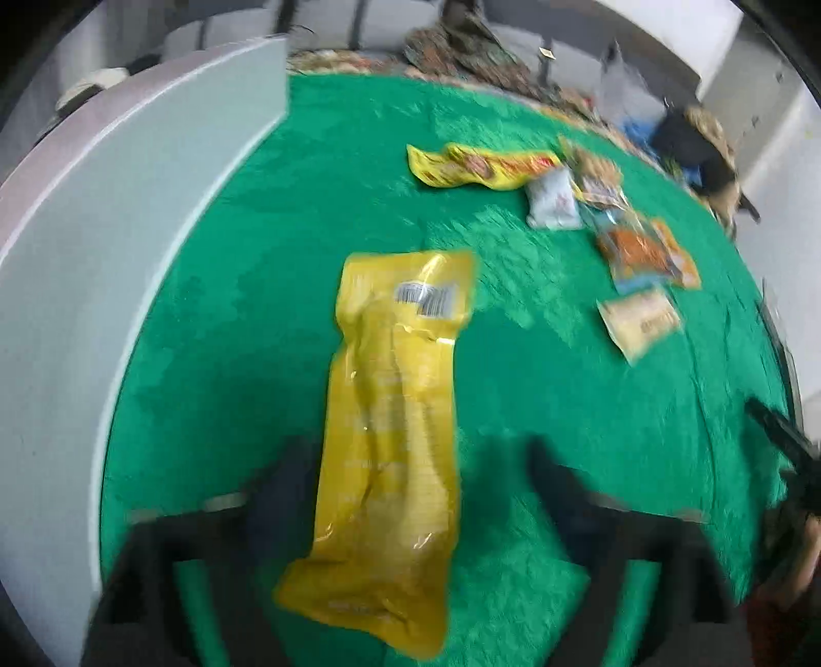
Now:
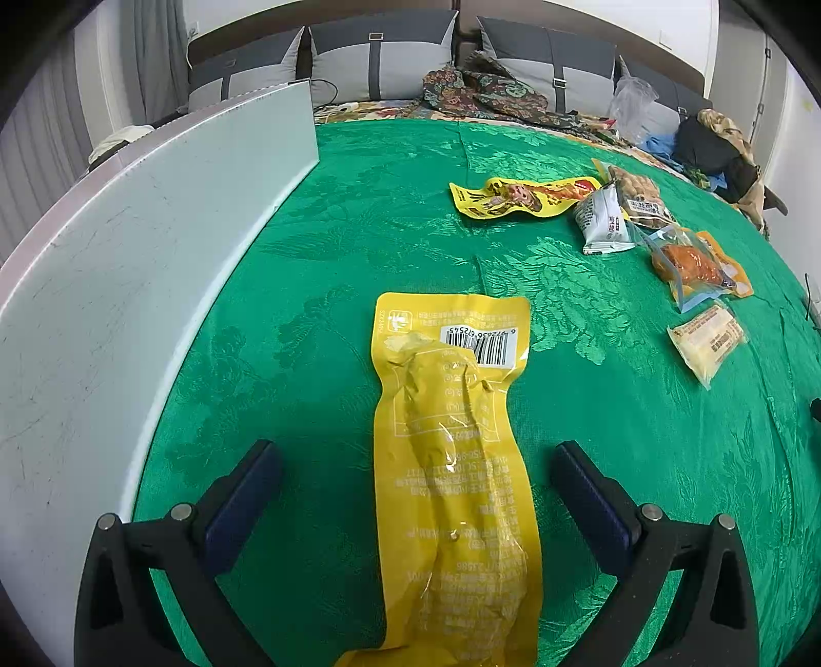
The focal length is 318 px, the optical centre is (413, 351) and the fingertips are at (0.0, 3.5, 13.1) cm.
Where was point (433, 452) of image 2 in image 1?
[370, 394]
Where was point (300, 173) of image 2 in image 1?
[266, 126]
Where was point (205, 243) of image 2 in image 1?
[172, 198]
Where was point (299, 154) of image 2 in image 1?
[267, 108]
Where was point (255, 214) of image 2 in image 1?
[220, 167]
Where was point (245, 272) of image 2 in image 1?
[208, 223]
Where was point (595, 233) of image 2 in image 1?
[542, 209]
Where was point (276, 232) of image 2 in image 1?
[240, 184]
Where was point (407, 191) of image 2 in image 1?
[367, 150]
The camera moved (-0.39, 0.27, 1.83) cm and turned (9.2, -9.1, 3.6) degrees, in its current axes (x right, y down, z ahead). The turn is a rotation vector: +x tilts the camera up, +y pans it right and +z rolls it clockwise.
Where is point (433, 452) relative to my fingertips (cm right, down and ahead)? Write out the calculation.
Same point in image 1: (370, 394)
Lens distortion: too large to triangulate
Estimated depth ≈ 9.8 cm
Right of the camera ≈ 0.6 cm
Down from the camera ≈ 3.3 cm
From the fingertips = (right, down, depth) − fingertips = (0.6, 3.3, 9.8) − (0.0, 3.5, 13.1) = (0.6, -0.2, -3.3) cm
Between the fingers? maybe
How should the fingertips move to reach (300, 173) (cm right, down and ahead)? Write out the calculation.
Same point in image 1: (266, 126)
Lens distortion: too large to triangulate
Estimated depth ≈ 25.4 cm
Right of the camera ≈ -10.8 cm
Down from the camera ≈ -17.1 cm
From the fingertips = (right, down, depth) − fingertips = (-10.8, -17.1, 25.4) − (0.0, 3.5, 13.1) = (-10.8, -20.6, 12.3) cm
Between the fingers? no
